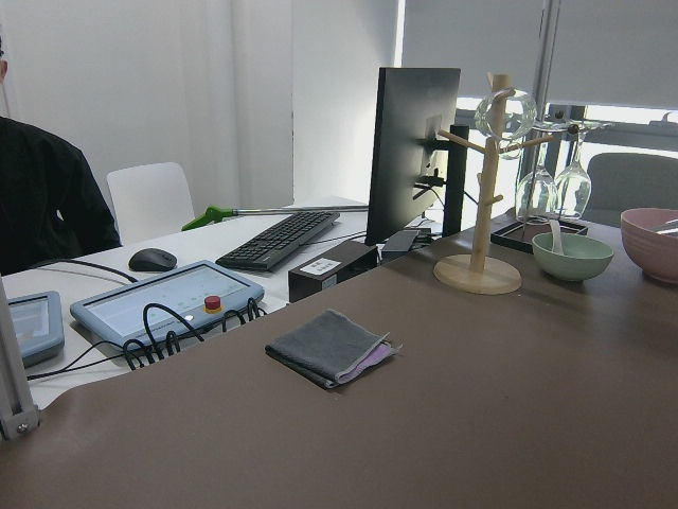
If I'm looking through this camera, how far away is the point at 97,300?
A) 0.490 meters
B) 1.732 meters
C) 0.261 meters
D) 0.922 meters
Answer:
D
Measure the point at 97,300 to the point at 442,328, straight line.
A) 0.637 meters
B) 0.943 meters
Answer:
A
In this picture, how far from the camera is the point at 170,222?
A) 1.055 meters
B) 2.023 meters
Answer:
B
Of the point at 442,328 and the point at 199,127, which sits deeper in the scene?
A) the point at 199,127
B) the point at 442,328
Answer:
A
